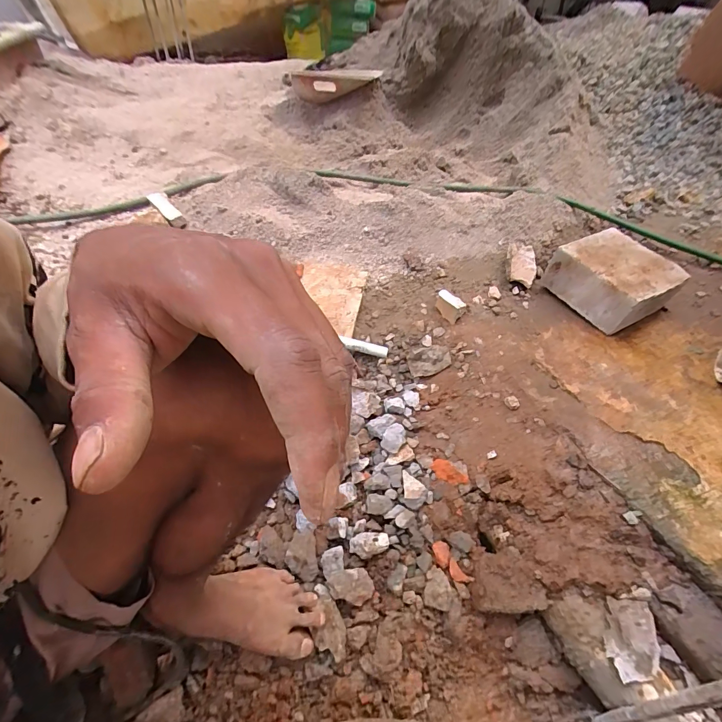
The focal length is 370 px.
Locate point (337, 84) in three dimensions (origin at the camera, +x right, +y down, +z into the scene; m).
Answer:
(-0.099, -1.163, 1.573)

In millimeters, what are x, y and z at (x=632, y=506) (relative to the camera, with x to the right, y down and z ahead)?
(405, 218, 558)

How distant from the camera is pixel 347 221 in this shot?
0.944 m

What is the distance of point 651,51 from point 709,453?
192.5 cm

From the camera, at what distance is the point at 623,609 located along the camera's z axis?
491mm

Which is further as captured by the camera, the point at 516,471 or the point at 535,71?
the point at 535,71

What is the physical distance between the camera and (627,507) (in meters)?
0.560

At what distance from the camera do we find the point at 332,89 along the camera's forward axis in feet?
5.333

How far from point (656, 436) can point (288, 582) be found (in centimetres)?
63.5

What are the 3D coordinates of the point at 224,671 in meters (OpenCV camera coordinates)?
(-0.173, 0.395, 0.476)

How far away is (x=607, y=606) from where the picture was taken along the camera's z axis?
502 millimetres

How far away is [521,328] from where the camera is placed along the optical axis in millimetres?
810

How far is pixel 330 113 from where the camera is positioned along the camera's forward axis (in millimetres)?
1637

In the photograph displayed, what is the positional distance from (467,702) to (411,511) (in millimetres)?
258

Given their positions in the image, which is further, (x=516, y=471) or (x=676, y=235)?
(x=676, y=235)

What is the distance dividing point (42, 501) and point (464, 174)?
134.8cm

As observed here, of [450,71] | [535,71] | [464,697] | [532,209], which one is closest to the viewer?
[464,697]

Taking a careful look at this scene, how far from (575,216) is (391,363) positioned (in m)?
0.788

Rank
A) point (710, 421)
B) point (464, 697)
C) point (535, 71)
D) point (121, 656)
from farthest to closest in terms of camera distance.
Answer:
point (535, 71)
point (710, 421)
point (464, 697)
point (121, 656)

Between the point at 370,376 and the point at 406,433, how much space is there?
0.479 feet

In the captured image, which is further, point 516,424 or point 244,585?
point 516,424

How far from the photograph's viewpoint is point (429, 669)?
52.6 cm

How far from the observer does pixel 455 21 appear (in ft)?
5.033
